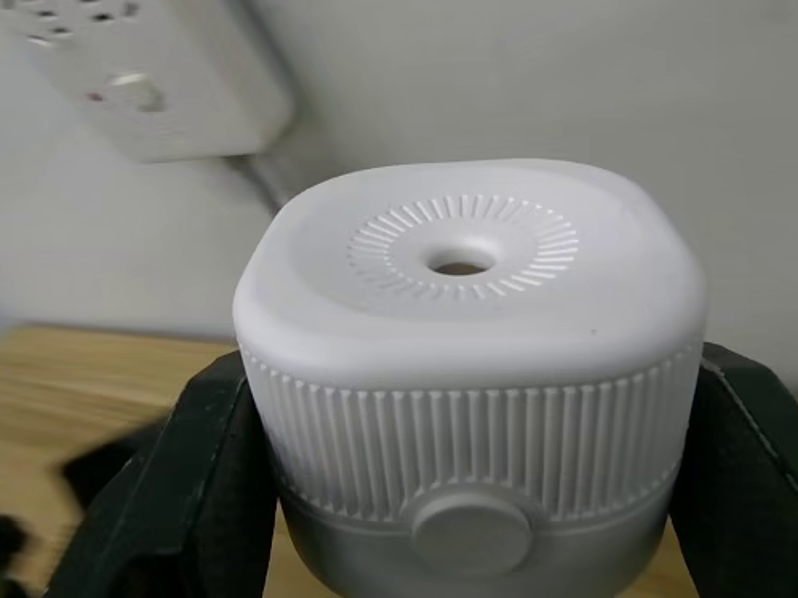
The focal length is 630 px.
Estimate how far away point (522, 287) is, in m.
0.07
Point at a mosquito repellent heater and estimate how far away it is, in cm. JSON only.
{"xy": [470, 341], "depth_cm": 6.1}
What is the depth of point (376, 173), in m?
0.10
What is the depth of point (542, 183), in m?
0.10
